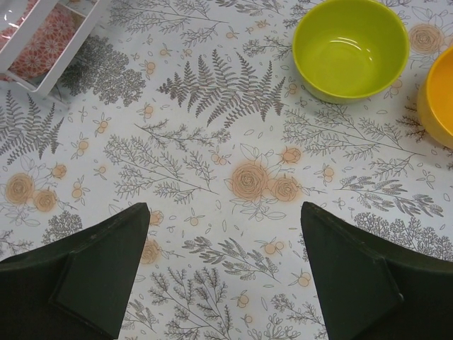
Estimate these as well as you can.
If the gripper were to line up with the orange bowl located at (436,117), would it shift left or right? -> Right
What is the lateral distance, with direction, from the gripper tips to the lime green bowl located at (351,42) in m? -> 0.144 metres to the right
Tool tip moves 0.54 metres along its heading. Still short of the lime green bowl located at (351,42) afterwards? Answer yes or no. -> No
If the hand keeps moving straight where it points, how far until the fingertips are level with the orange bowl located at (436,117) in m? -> 0.117 metres
